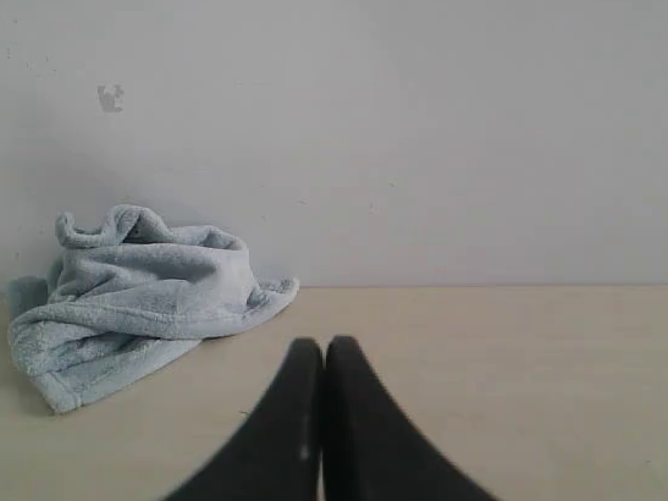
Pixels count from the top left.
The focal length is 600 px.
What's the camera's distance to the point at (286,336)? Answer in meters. About 0.586 meters.
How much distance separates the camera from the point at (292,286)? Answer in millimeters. Around 689 millimeters.
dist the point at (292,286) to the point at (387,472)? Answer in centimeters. Estimated: 61.8 centimeters.
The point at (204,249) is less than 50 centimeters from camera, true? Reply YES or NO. NO.
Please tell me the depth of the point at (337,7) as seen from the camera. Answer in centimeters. I'd say 59.4 centimeters.
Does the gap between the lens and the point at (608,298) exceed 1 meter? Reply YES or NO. NO.
